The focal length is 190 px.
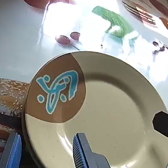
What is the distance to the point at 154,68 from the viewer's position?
296mm

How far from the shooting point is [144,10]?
0.431m

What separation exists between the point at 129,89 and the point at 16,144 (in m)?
0.136

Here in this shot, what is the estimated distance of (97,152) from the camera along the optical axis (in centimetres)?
15.3

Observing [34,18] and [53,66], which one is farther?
[34,18]

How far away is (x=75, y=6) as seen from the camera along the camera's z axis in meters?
0.308

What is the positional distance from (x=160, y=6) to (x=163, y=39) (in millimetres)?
210

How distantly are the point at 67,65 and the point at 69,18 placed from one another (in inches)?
5.08

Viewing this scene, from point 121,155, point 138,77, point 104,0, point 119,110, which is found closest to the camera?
point 121,155

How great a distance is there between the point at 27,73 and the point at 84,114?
0.248 feet

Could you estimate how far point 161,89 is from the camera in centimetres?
27.3

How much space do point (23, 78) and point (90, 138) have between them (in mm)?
90

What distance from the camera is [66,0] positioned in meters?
0.309

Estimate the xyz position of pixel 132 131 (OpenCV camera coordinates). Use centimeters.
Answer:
(4.7, 4.5, 17.7)

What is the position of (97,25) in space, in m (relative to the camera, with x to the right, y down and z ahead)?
(0.023, -0.092, 0.297)

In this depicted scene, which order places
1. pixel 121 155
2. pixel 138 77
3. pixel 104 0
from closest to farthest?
pixel 121 155, pixel 138 77, pixel 104 0

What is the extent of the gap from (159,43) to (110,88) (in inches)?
8.78

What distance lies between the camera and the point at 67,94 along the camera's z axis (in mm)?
171

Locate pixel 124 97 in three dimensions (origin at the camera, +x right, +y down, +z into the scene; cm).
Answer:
(4.3, 1.3, 19.7)

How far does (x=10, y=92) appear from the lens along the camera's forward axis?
0.573 feet

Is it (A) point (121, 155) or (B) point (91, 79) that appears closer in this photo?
(A) point (121, 155)

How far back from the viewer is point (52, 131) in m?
0.142

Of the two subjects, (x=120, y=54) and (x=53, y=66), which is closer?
(x=53, y=66)
